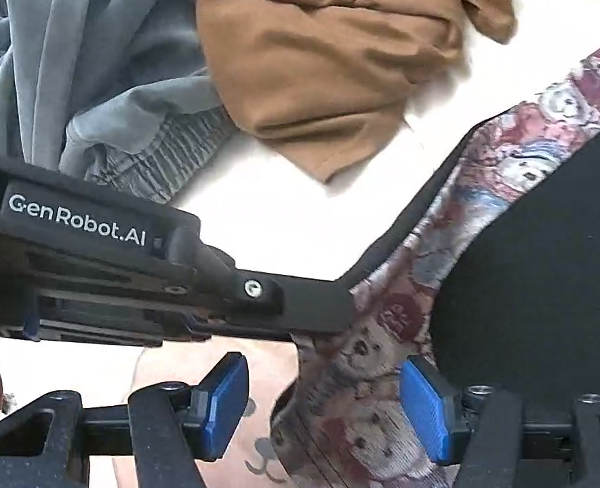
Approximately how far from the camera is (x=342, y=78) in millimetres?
307

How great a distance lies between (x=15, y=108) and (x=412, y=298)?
0.28 metres

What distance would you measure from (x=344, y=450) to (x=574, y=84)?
10.60 inches

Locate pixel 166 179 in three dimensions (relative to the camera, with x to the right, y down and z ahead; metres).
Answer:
(-0.093, -0.044, 0.339)

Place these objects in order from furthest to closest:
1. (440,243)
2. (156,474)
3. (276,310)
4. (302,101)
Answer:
(302,101) → (440,243) → (276,310) → (156,474)

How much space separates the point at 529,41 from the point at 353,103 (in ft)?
0.48

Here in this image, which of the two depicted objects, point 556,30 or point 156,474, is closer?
point 156,474

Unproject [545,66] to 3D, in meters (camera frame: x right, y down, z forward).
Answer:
(0.171, -0.125, 0.309)

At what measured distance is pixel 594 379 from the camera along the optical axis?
0.19m

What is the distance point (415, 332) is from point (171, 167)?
200 millimetres

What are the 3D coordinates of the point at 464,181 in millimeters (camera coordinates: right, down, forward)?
(95, -36, 279)

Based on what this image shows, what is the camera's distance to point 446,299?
245mm

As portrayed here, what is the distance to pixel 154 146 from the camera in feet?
1.08

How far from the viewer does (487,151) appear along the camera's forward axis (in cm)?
28.5

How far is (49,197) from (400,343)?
183 mm

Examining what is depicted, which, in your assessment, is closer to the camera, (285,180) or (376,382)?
(376,382)

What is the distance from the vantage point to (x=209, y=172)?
1.150 feet

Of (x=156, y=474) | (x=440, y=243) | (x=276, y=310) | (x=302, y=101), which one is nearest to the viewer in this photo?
(x=156, y=474)

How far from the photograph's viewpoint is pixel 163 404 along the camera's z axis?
8.8 cm

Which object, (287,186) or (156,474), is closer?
(156,474)

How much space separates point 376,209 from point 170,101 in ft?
0.50

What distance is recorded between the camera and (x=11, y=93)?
0.954 ft

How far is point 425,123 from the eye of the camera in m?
0.31
